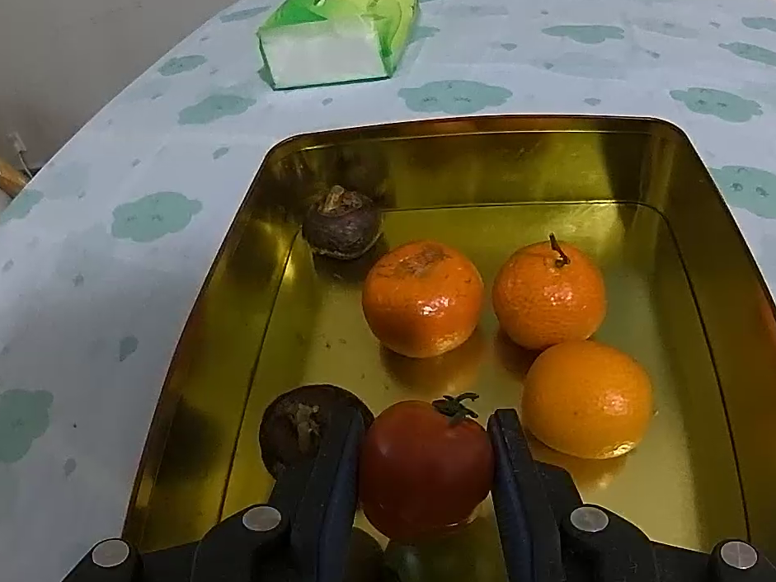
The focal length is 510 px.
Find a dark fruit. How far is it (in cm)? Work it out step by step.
Location: (339, 225)
Endpoints: (308, 212), (379, 236)
Apparent size = √((379 − 308)² + (236 − 212)²) = 75 px
Physical size ≈ 3.3 cm
Distance from the camera = focal length × physical size ÷ apparent size = 510 × 3.3 ÷ 75 = 22.4 cm
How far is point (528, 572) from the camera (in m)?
0.070
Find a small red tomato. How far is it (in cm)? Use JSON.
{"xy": [426, 459], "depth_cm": 10.1}
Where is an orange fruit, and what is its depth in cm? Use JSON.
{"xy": [586, 400], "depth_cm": 13.5}
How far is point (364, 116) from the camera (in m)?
0.306
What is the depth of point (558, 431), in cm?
13.9
